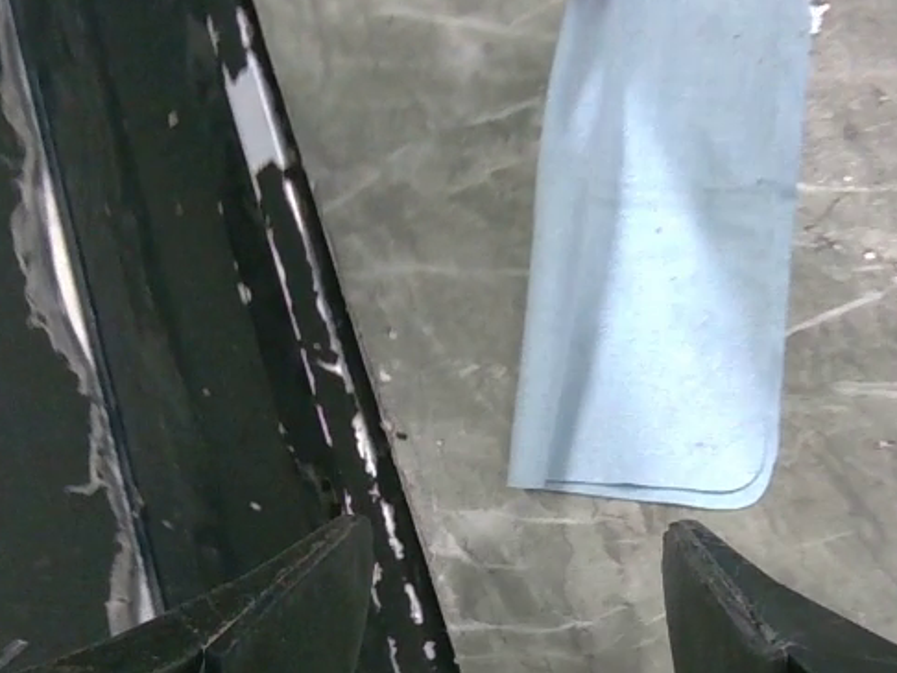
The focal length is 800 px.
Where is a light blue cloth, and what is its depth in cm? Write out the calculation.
Pixel: (650, 384)
Edges: (536, 232), (789, 256)
Size in pixels = sqrt((789 - 536)**2 + (256 - 232)**2) = 254 px
Real size ~ 6.1 cm
Depth = focal length * real size / size in pixels = 800 * 6.1 / 254 = 19.2 cm
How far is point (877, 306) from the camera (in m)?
0.185
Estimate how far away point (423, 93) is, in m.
0.206
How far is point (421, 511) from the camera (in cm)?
18.9
